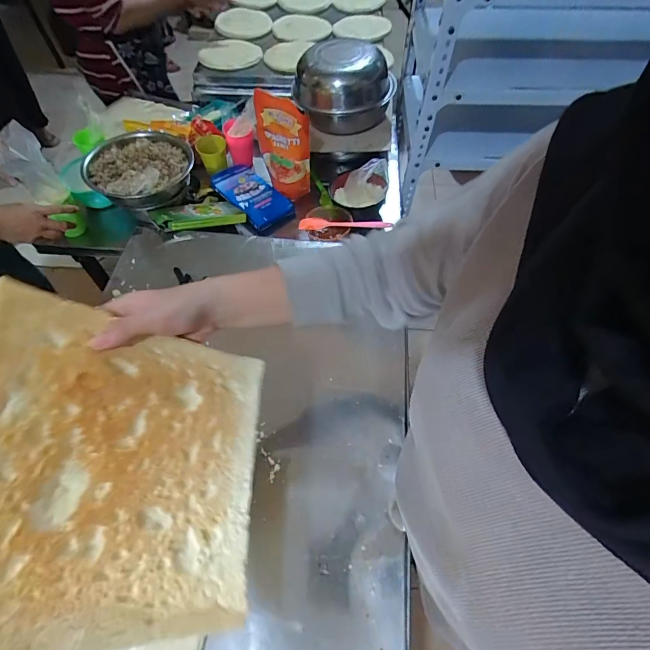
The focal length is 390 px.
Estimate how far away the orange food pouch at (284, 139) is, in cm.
93.9
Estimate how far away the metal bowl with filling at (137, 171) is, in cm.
92.5
